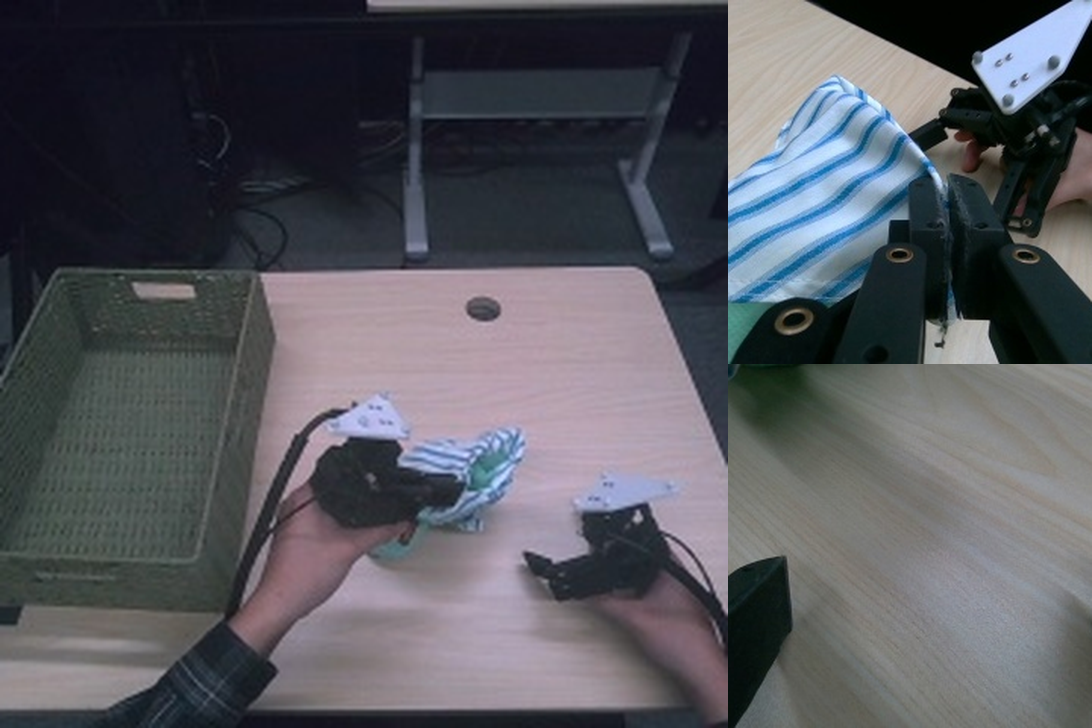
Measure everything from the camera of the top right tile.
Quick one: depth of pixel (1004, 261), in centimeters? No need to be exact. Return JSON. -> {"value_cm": 7}
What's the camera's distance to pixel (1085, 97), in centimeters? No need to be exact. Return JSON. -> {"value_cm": 22}
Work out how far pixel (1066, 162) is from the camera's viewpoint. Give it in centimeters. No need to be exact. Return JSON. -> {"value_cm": 24}
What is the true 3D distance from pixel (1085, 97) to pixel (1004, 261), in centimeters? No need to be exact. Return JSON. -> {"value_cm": 19}
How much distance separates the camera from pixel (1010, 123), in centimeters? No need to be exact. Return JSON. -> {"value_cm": 23}
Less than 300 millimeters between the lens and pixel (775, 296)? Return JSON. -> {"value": true}
